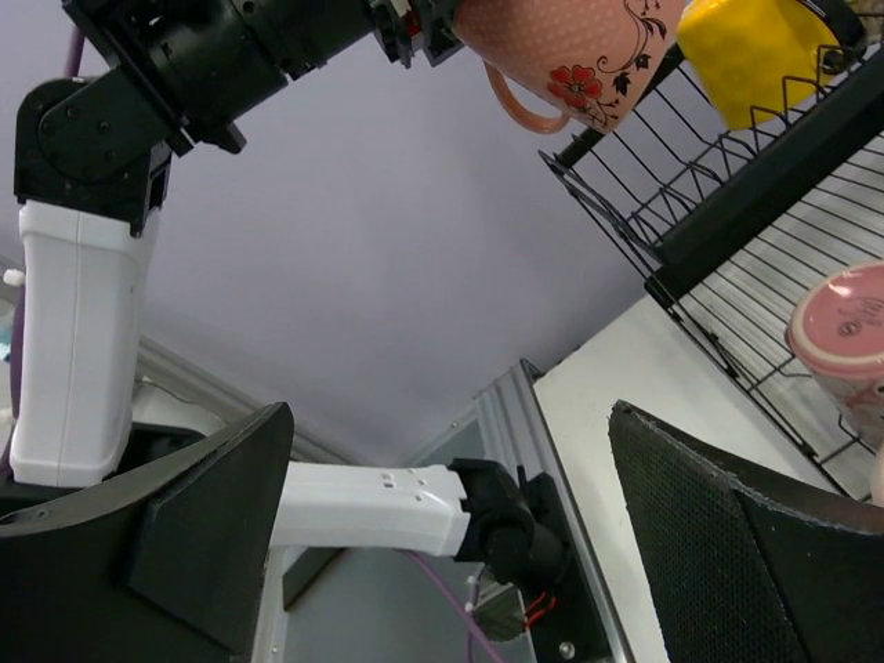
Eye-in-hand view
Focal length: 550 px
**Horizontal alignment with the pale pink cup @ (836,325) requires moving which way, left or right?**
Right

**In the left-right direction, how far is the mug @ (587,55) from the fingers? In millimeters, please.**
68 mm right

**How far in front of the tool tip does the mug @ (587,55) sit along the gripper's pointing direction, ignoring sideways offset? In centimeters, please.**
19.7 cm

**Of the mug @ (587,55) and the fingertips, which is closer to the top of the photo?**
The mug @ (587,55)

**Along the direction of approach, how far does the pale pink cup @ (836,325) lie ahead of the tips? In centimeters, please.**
13.3 cm

